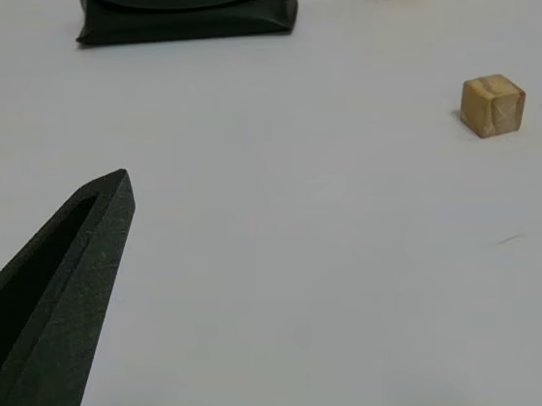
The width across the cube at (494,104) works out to 0.035 m.
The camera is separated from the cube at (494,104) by 0.344 m.
